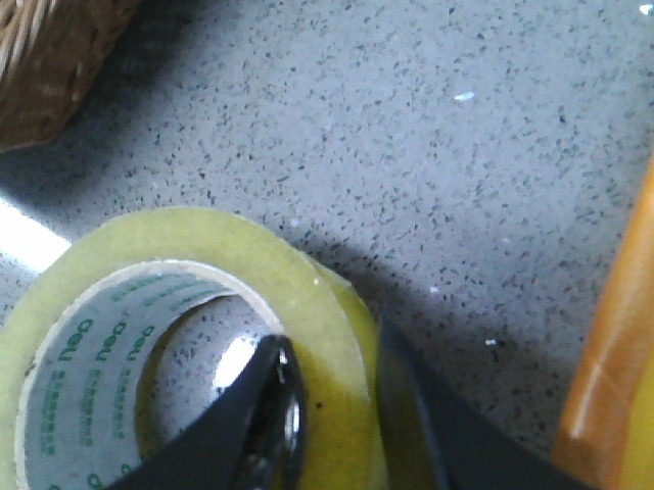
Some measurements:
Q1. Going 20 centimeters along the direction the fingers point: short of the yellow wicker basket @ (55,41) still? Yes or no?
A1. no

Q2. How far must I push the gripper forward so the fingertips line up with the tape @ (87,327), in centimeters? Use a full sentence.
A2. Along the tool axis, the tape @ (87,327) sits beyond the tool tip by 1.9 centimeters.

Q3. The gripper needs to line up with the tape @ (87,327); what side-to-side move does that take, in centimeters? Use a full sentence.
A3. The lateral offset of the tape @ (87,327) from the gripper fingertips is 6.6 centimeters left.

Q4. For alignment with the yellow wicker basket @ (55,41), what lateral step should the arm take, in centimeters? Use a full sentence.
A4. I need to move sideways to line up with the yellow wicker basket @ (55,41), and the move is 10.0 centimeters left.

